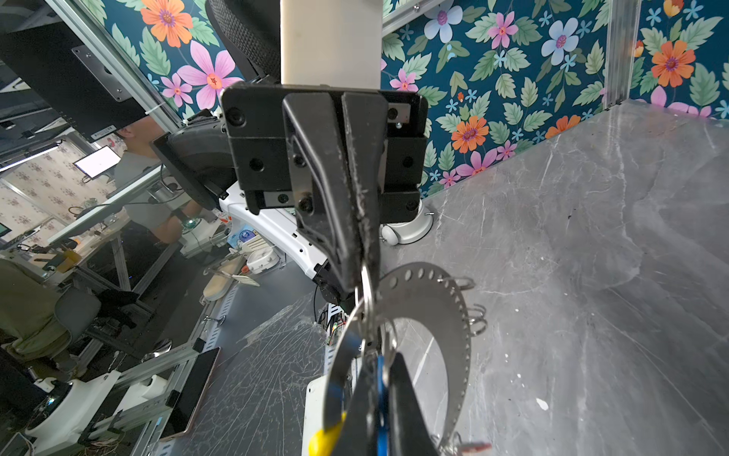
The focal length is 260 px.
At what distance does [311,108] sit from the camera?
106 millimetres

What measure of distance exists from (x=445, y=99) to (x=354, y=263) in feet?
2.22

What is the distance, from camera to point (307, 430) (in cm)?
37.9

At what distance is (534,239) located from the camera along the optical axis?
0.48m

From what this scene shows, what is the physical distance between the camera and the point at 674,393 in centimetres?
27.3

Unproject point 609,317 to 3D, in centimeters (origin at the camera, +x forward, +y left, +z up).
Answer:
(34.4, -30.6, -12.4)

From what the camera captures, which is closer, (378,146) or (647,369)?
(378,146)

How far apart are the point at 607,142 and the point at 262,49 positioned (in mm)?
702

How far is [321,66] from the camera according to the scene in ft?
0.40

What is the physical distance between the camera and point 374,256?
0.234ft

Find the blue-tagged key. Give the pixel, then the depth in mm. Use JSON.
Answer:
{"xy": [381, 394], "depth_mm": 71}

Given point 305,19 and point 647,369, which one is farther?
point 647,369

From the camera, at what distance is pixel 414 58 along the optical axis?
0.60 meters

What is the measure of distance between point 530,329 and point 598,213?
246mm

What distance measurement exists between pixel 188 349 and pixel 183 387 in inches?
3.63

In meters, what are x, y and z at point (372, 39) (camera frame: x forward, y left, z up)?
(0.118, 0.004, 0.078)

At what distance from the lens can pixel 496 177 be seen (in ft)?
2.12

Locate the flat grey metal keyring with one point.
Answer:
(434, 312)

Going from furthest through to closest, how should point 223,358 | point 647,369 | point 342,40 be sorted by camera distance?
point 223,358 > point 647,369 > point 342,40

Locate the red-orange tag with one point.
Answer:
(475, 447)
